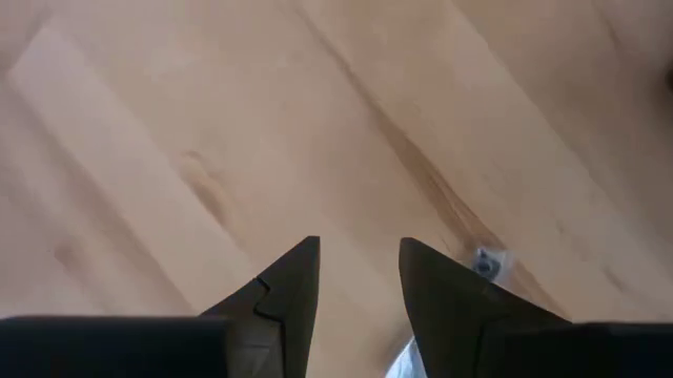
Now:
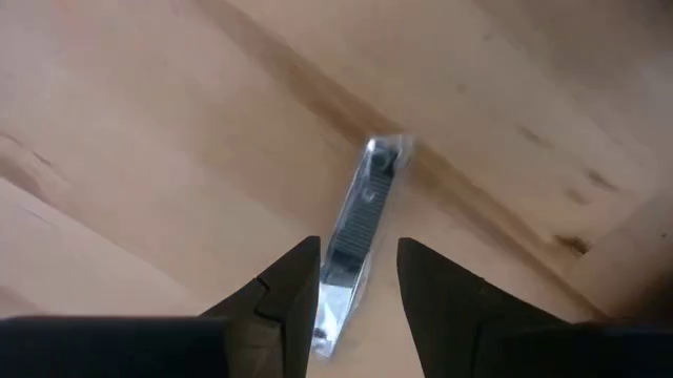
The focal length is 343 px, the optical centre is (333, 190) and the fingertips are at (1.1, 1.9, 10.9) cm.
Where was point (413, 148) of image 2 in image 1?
[511, 264]
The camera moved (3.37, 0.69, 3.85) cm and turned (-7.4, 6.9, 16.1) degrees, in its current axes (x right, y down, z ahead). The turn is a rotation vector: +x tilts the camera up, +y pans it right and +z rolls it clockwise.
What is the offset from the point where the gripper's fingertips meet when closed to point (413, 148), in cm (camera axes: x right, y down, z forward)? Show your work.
Same point in image 1: (511, 264)
Lens distortion: small
With the camera's turn undone = (511, 264) rotated by (7.4, -6.9, -16.1) degrees = (467, 173)
Parallax in x = 467 - 413 = 54 px
Pixels from centre = 467 - 333 = 134 px
Depth = (focal length · move right - pixels from centre · move ahead) / parallax = (343 · 3.37 - 134 · 3.85) / 54 = (1155.91 - 515.9) / 54 = 640.01 / 54 = 11.9 cm
Right of the camera = (x - centre x) · depth / focal length = (413 - 333) · 11.9 / 343 = 2.8 cm
Down from the camera = (y - centre y) · depth / focal length = (148 - 190) · 11.9 / 343 = -1.5 cm
From the fingertips = (right, down, depth) - fingertips = (2.8, -1.5, 11.9) - (1.1, 1.9, 10.9) = (1.7, -3.4, 1.0) cm
Between the fingers? no
